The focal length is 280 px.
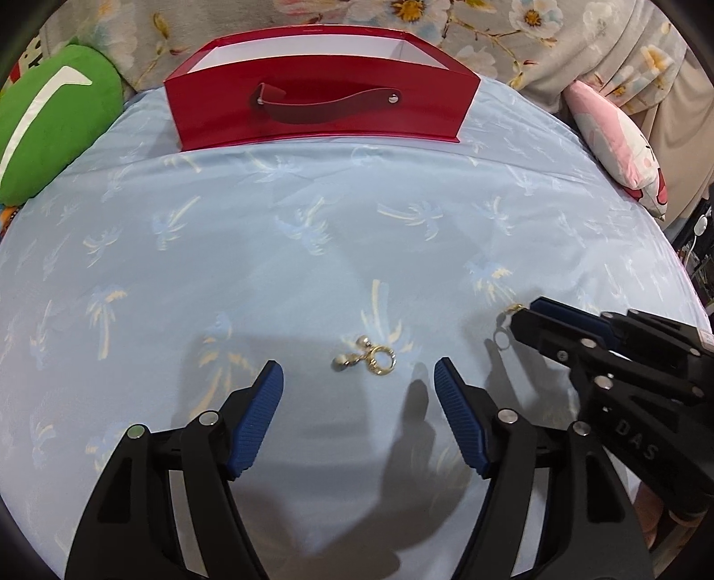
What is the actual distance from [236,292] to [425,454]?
0.130 meters

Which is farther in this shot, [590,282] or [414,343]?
[590,282]

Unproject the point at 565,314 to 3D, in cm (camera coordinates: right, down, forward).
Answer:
(11.1, 1.3, 11.5)

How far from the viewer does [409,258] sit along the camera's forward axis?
0.171m

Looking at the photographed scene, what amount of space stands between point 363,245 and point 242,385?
0.109 m

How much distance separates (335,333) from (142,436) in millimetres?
102

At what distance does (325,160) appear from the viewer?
21.3 centimetres

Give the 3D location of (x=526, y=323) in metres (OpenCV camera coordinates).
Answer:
(0.087, 0.017, 0.121)

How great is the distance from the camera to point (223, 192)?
18.7cm

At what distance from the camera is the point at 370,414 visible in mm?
118

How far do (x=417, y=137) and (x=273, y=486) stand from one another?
33.4 centimetres

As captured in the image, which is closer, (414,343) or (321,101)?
(414,343)

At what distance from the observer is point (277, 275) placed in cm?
15.3

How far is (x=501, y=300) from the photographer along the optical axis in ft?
0.531

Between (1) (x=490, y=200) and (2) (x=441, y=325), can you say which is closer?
(2) (x=441, y=325)

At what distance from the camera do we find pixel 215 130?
0.711ft

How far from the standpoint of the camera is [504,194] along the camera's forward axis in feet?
0.759
